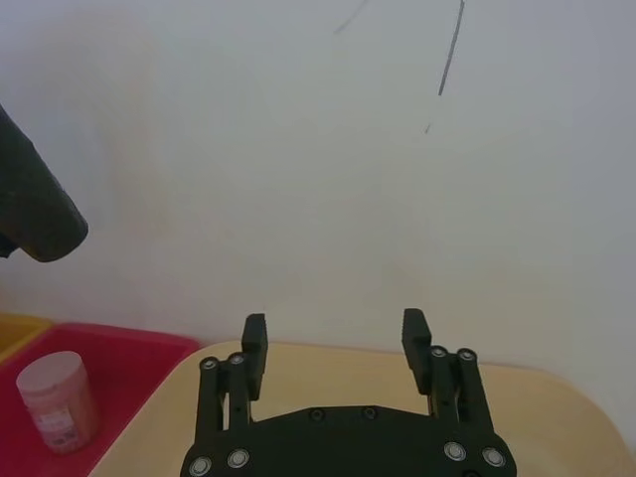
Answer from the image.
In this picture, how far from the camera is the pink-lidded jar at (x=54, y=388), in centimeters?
32.4 cm.
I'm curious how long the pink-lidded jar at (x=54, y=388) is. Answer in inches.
3.5 in.
